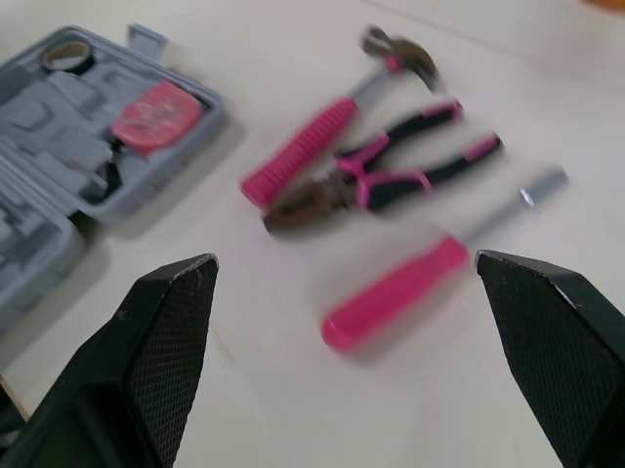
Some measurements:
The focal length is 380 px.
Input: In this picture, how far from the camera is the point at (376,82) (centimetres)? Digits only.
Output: 27.9
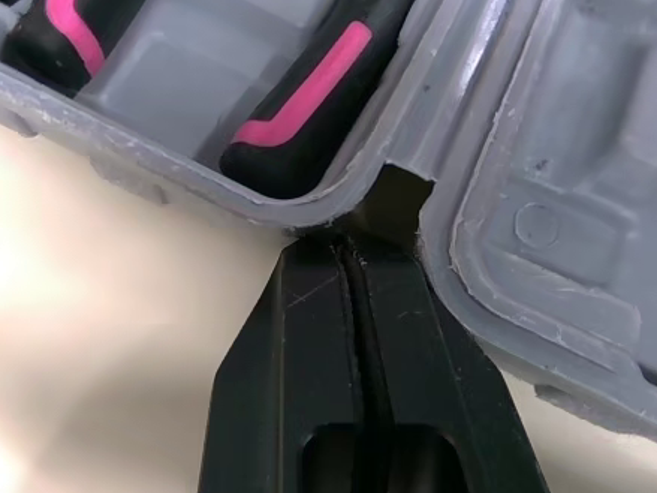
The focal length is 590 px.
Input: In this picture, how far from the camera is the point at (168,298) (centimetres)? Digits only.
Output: 9.7
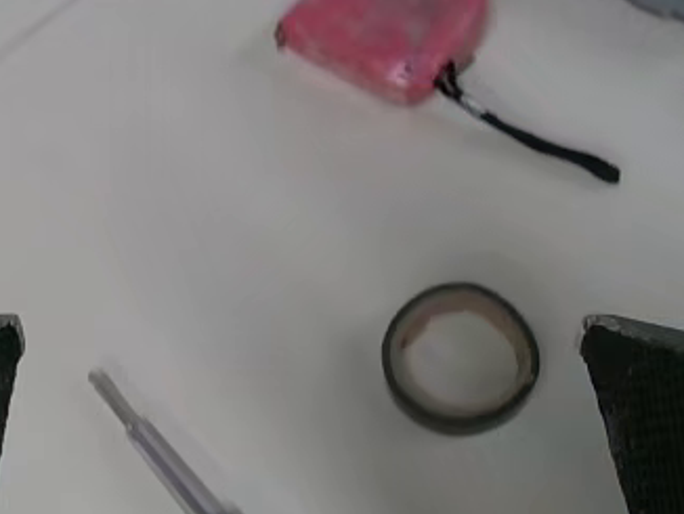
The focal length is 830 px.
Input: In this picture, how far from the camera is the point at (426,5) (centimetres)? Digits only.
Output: 28.3
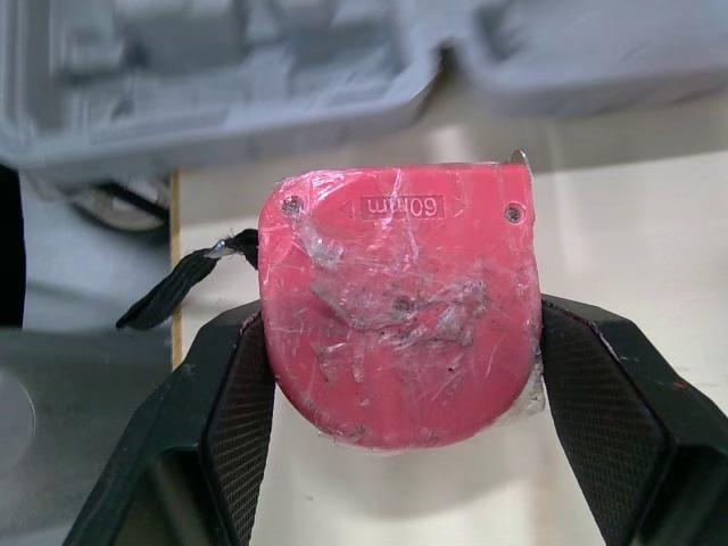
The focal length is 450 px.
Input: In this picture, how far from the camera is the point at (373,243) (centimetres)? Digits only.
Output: 8.9
